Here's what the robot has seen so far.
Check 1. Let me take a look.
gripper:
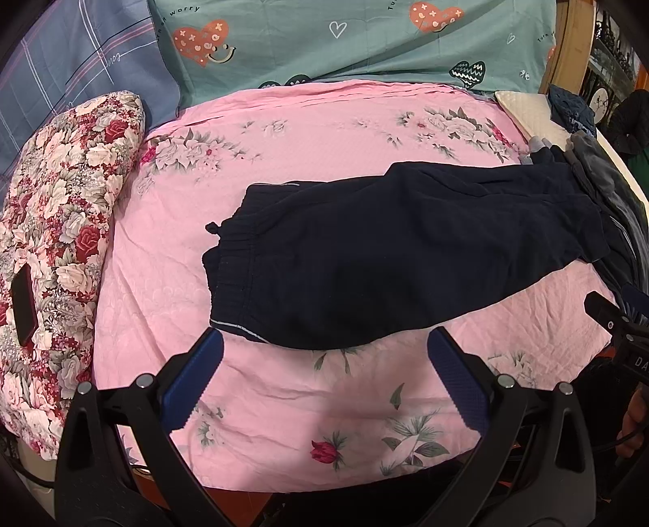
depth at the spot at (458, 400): 7.6 cm
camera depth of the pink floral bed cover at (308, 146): 43.8 cm
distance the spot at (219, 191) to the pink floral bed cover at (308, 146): 18.3 cm
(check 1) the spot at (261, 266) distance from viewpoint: 29.2 cm
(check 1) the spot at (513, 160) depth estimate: 42.9 cm
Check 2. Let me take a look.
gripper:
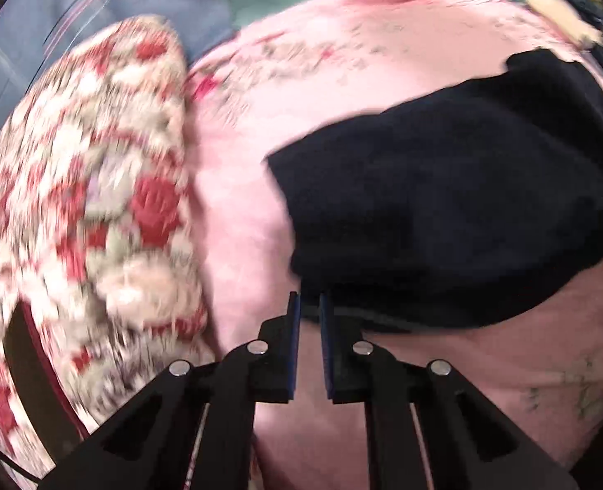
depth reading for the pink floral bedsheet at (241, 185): 23.7 cm
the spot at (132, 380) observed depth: 9.7 cm
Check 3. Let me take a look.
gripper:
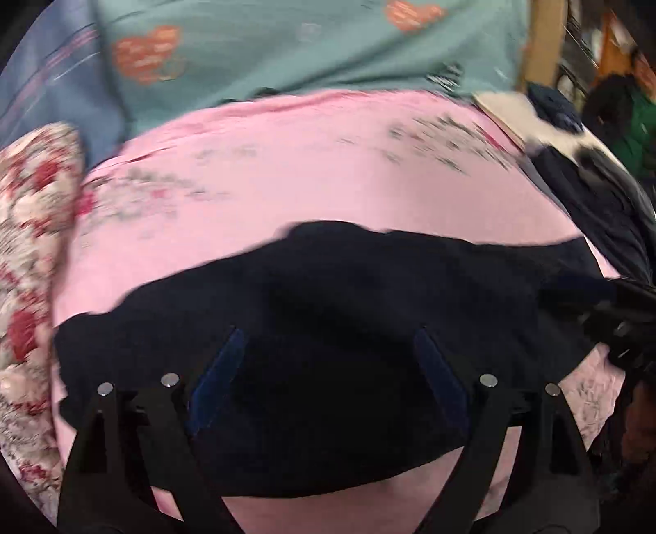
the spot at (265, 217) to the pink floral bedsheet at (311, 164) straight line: 11.7 cm
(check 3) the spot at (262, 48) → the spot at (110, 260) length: 47.6 cm
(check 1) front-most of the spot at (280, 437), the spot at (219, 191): the spot at (280, 437)
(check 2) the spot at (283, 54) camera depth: 31.3 cm
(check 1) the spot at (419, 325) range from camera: 26.3 cm
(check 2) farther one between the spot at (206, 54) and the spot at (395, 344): the spot at (206, 54)
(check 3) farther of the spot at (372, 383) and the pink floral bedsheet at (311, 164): the pink floral bedsheet at (311, 164)
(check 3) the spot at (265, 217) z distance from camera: 29.1 cm
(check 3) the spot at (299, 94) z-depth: 43.8 cm
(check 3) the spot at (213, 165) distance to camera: 34.5 cm
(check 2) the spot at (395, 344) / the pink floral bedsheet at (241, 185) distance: 19.2 cm
